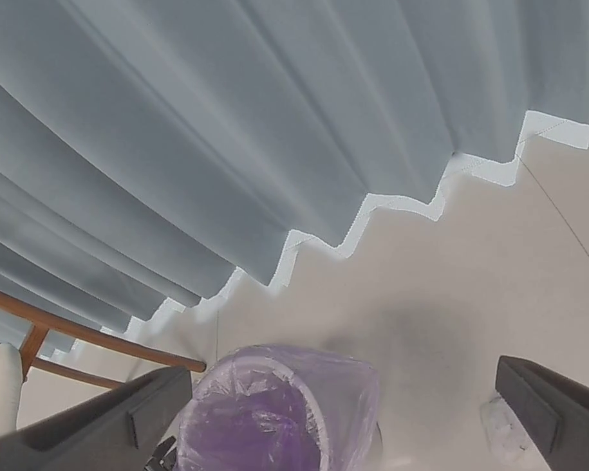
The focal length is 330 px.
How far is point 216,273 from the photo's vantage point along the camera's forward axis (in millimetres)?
822

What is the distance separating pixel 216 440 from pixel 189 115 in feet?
1.538

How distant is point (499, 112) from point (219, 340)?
76.3 cm

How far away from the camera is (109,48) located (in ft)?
1.411

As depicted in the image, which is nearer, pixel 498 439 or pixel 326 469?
pixel 326 469

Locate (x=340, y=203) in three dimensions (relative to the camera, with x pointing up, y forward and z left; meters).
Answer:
(0.062, 0.647, -0.090)

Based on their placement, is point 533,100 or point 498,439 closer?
point 498,439

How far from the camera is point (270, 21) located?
39.4 centimetres

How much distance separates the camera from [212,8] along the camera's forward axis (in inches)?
14.85

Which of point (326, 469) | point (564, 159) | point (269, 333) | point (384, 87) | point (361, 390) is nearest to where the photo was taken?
point (326, 469)

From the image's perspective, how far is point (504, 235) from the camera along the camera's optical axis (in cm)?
51.4

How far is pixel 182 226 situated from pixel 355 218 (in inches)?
14.32

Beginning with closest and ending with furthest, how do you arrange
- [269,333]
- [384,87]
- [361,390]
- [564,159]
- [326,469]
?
1. [326,469]
2. [361,390]
3. [384,87]
4. [564,159]
5. [269,333]

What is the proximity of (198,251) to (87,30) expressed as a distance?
0.499 meters

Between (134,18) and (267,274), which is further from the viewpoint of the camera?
(267,274)

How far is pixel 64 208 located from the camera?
1.843 ft

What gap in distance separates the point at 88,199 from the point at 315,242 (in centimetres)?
48.1

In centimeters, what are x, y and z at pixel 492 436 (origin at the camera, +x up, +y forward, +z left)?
(-29.1, 38.0, -26.5)

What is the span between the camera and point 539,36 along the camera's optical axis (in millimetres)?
365

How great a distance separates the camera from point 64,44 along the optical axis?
388mm

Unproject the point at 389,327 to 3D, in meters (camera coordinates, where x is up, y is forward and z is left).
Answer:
(-0.169, 0.583, -0.169)

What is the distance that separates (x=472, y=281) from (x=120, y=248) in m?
0.676

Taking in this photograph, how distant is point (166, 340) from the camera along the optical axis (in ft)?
3.001
